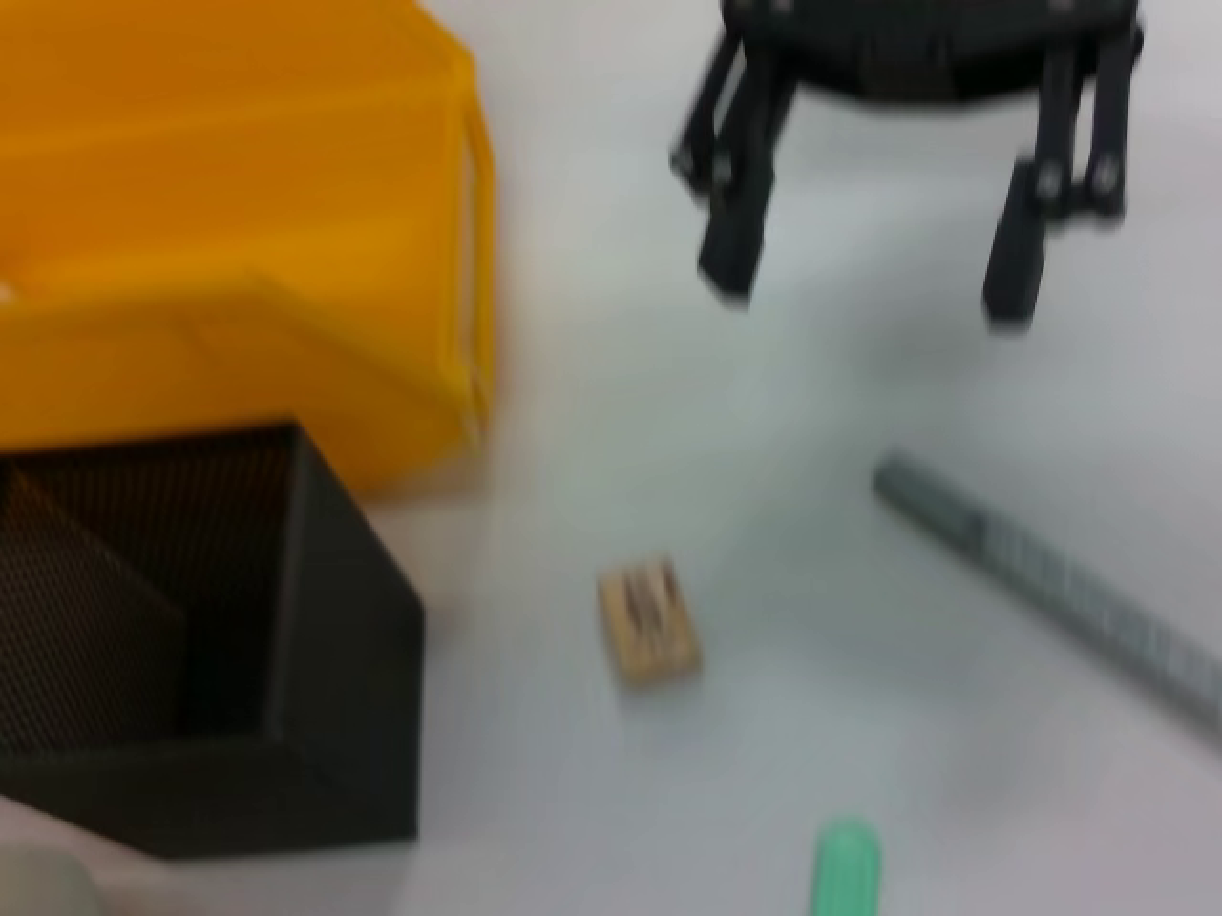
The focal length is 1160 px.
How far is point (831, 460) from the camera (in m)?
0.339
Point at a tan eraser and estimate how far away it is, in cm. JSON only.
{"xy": [652, 630], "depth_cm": 30.9}
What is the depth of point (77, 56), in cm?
36.6
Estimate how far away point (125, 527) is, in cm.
28.6
